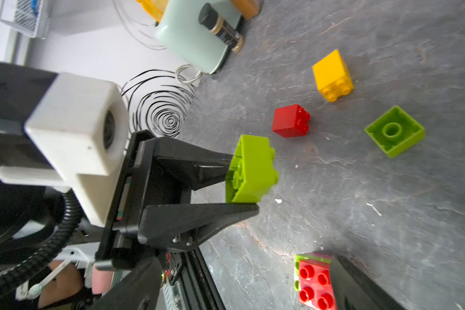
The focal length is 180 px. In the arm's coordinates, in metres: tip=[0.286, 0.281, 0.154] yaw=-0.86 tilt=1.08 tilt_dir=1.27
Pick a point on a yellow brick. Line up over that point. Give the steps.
Yellow brick: pixel (334, 83)
Where the gripper would land: (344, 254)
Offset right in the picture: about 0.031 m (as if seen from straight overhead; perspective puts the point's pixel left of the landing spot)
Offset up in the picture: about 0.173 m
Picture right, in the arm's axes = (cos(yaw), sin(yaw)) = (cos(-0.86), sin(-0.86)) = (0.652, -0.758)
Picture up, in the arm's axes = (-sin(yaw), cos(yaw)) = (0.758, 0.652)
Move = offset right * picture right + offset up * picture up = 0.031 * (0.652, -0.758) + 0.173 * (0.758, 0.652) = (0.151, 0.089) m
Goal = tip + move = (0.286, 0.281) + (0.151, 0.089) = (0.437, 0.370) m
Distance to move = sqrt(0.151^2 + 0.089^2) = 0.175 m
Lined up already (within 0.02 m)? 0.175 >= 0.02, so no
